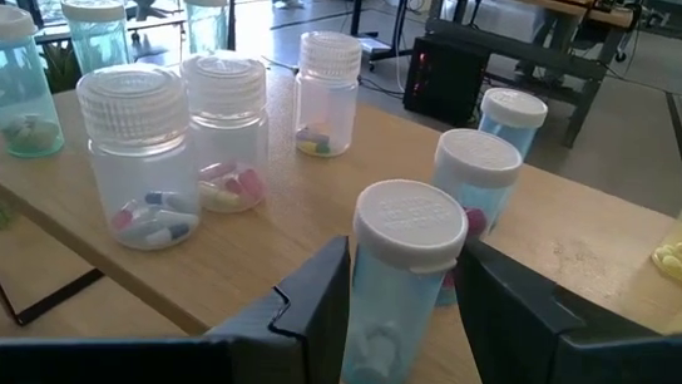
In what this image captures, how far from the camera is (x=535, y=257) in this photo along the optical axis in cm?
18.0

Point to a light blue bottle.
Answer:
[396,288]

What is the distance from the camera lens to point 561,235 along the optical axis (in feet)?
0.636

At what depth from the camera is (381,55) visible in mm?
3431

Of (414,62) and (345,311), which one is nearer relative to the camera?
(345,311)

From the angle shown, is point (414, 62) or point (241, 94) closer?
point (241, 94)

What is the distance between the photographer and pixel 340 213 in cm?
19.3

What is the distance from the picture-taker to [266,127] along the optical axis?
17.6 centimetres

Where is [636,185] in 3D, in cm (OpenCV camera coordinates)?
(177.9, -4.0, 231.1)

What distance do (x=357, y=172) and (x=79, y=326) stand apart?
0.227 metres

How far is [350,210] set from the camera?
197 millimetres

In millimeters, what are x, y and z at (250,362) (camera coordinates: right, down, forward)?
(-8, 16, 39)

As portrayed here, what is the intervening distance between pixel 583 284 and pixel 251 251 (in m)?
0.140

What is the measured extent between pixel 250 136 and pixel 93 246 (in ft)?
0.233

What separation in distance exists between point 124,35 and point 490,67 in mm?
3101

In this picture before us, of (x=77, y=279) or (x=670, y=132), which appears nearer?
(x=77, y=279)

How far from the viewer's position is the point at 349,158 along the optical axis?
234 millimetres

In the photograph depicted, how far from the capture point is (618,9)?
236.8 centimetres
